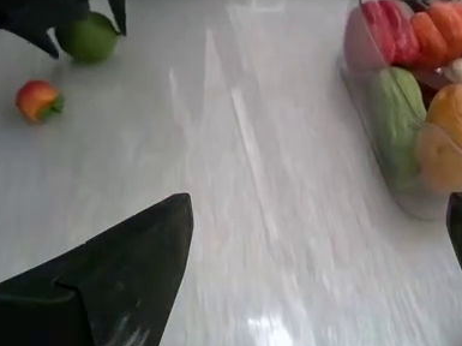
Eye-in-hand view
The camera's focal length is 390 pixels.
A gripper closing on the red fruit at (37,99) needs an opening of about 1.3 in.
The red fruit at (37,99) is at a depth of 12.7 in.
